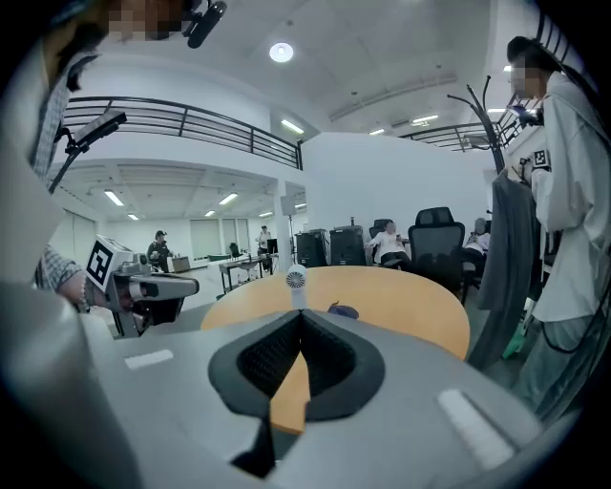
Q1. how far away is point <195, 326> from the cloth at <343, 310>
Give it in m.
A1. 2.16

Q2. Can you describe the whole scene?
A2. A gripper with dark, curved jaws points toward a round wooden table in a large, white-walled indoor space. People stand close by on the left and right, and others are sitting or standing further back. An upper level with dark railings runs above the room.

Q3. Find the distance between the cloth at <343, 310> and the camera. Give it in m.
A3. 0.36

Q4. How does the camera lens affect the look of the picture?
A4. The wide-angle lens bends straight lines and leaves the corners dark.

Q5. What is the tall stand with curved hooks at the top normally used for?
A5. It is normally used for hanging up coats and other clothes.

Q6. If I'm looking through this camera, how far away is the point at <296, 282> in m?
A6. 0.37

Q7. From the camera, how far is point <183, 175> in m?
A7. 2.27

